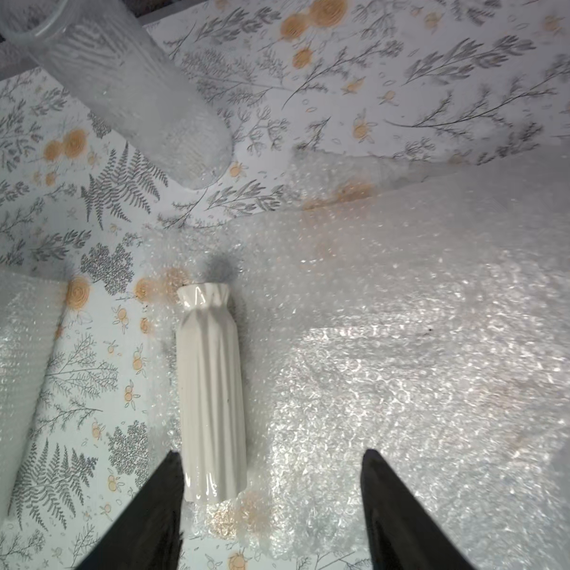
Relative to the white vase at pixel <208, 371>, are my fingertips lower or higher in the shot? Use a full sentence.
In the shot, the fingertips appear lower than the white vase at pixel <208, 371>.

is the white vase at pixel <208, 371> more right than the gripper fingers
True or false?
False

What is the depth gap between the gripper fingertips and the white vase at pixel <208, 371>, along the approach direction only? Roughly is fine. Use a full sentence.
Moving straight along its axis, the tool tip reaches the level of the white vase at pixel <208, 371> after 0.16 m.

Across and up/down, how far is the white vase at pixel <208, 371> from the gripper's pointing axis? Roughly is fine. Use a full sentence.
Aligning the claw with the white vase at pixel <208, 371> in the gripper's frame takes 0.06 m left and 0.10 m down.

